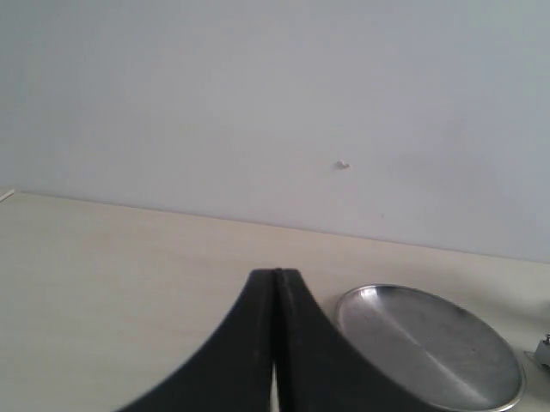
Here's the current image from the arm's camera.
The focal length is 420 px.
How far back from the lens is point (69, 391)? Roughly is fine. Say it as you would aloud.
Thirty-five centimetres
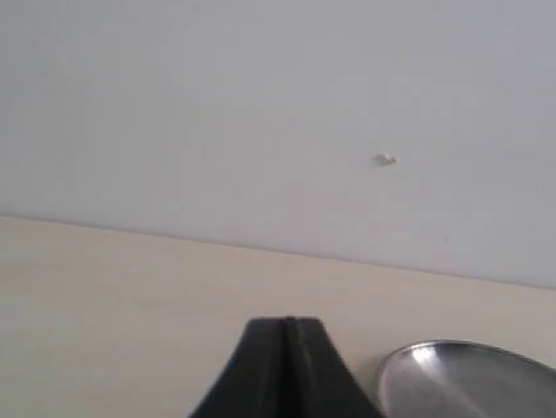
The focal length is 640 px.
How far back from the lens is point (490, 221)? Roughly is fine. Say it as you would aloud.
Seventy centimetres
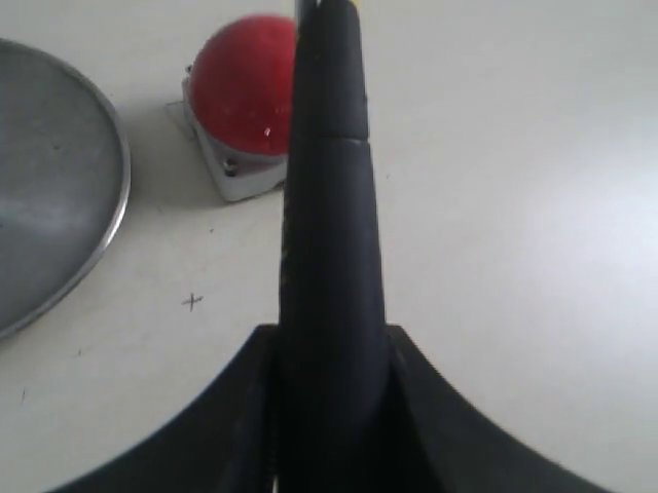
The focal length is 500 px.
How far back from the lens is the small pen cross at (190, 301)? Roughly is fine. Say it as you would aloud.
Twenty-seven centimetres
